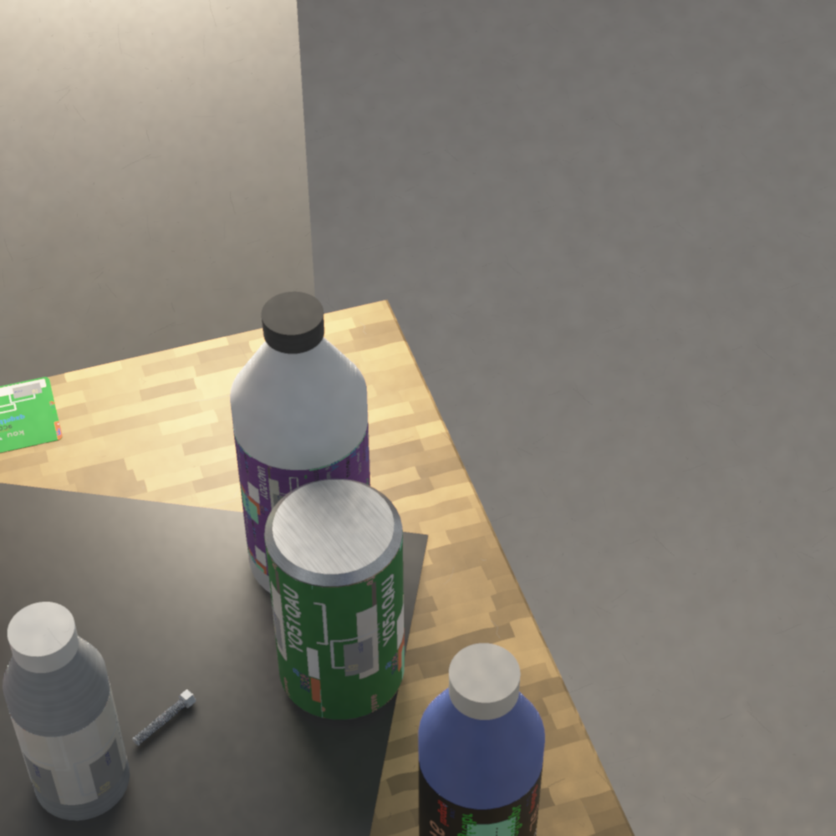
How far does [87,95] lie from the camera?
122.0 cm

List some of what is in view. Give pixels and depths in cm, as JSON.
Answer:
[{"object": "can", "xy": [337, 597], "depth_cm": 81.5}, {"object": "bolt", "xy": [165, 716], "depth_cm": 89.2}]

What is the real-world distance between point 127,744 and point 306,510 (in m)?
0.164

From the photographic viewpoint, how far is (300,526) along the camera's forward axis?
82.8 centimetres

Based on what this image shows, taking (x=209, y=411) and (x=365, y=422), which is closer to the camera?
(x=365, y=422)

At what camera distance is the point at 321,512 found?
0.833 meters

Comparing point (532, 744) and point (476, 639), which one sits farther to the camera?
point (476, 639)

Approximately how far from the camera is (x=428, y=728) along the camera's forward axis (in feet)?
2.482

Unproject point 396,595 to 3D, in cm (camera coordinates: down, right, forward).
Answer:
(8.6, -1.0, 84.5)

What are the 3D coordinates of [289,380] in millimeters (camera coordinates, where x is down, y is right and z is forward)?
(-18, -62, 843)

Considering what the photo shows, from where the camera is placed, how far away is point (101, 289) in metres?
1.351

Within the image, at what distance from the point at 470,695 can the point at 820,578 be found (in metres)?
1.472

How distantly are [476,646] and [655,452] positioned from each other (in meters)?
1.543

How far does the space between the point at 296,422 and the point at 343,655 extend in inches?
4.59

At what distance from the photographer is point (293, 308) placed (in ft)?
2.744

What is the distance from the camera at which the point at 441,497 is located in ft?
3.283

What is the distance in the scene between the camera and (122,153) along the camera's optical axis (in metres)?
1.265

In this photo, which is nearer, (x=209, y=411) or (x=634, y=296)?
(x=209, y=411)
